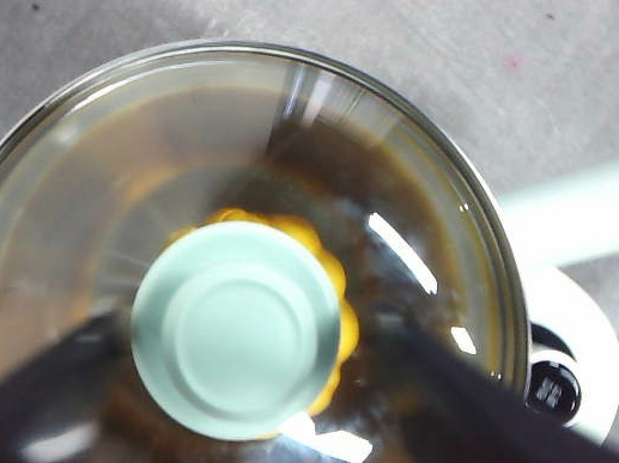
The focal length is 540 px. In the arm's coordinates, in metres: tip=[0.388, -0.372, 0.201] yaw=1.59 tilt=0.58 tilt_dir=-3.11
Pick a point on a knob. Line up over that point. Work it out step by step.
Knob: at (236, 328)
Spot straight below the gripper: (249, 322)
Offset right in the picture ≈ -0.003 m
Offset up in the picture ≈ 0.000 m
Picture right, in the arm's axes = (cos(yaw), sin(yaw)) = (cos(1.59), sin(1.59)) = (-0.019, 1.000)
Picture up, in the arm's axes = (-sin(yaw), cos(yaw)) = (-1.000, -0.019)
Move = offset right × picture right + offset up × picture up = -0.003 × (-0.019, 1.000) + 0.000 × (-1.000, -0.019) = (0.000, -0.003) m
Goal = tip + move = (0.388, -0.372) + (0.000, -0.003) = (0.388, -0.375) m
Length of the move = √(0.000² + (-0.003)²) = 0.003 m
Lined up already (within 0.02 m)? 0.003 < 0.02, so yes
